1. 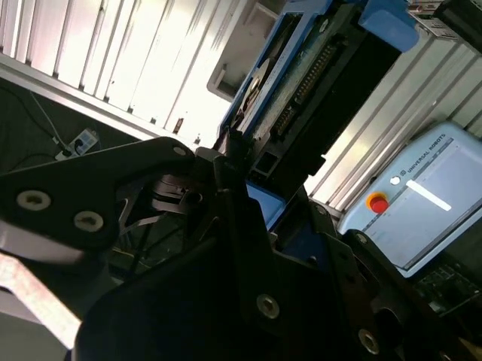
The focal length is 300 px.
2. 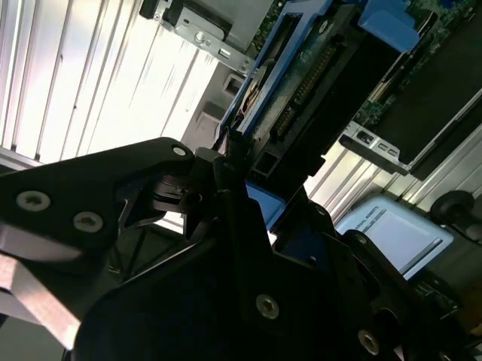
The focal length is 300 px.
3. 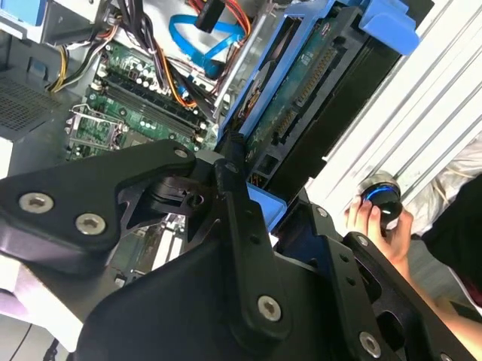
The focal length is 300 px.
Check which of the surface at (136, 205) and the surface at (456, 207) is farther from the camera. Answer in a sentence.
For the surface at (136, 205) versus the surface at (456, 207), the deeper object is the surface at (456, 207).

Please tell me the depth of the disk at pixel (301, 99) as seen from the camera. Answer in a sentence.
The z-distance from the camera to the disk at pixel (301, 99) is 113 millimeters.

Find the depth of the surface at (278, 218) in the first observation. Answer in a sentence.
From where the picture was taken, the surface at (278, 218) in the first observation is about 132 millimeters away.

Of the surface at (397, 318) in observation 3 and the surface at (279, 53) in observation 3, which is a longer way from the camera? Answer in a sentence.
From the camera's viewpoint, the farther of the surface at (397, 318) in observation 3 and the surface at (279, 53) in observation 3 is the surface at (279, 53) in observation 3.

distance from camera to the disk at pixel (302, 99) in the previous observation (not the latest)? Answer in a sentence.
The disk at pixel (302, 99) in the previous observation (not the latest) has a depth from the camera of 116 millimeters.

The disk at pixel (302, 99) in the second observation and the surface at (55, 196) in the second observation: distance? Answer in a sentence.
Between the disk at pixel (302, 99) in the second observation and the surface at (55, 196) in the second observation, the distance is 89 millimeters.

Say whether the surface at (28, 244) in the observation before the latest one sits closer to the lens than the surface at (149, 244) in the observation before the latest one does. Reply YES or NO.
YES.

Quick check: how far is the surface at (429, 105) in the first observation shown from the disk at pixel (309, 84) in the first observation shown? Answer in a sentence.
The Euclidean distance from the surface at (429, 105) in the first observation shown to the disk at pixel (309, 84) in the first observation shown measures 484 millimeters.

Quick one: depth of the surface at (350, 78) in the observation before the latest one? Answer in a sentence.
The z-distance from the camera to the surface at (350, 78) in the observation before the latest one is 107 millimeters.

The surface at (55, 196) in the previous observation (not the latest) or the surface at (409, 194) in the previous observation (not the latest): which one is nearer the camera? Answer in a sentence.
Of the surface at (409, 194) in the previous observation (not the latest) and the surface at (55, 196) in the previous observation (not the latest), the one nearer the lens is the surface at (55, 196) in the previous observation (not the latest).

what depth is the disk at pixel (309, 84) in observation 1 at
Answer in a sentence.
The camera sees the disk at pixel (309, 84) in observation 1 at a depth of 114 millimeters.

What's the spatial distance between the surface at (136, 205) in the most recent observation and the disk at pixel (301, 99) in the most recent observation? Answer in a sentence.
The 3D distance between the surface at (136, 205) in the most recent observation and the disk at pixel (301, 99) in the most recent observation comes to 71 millimeters.

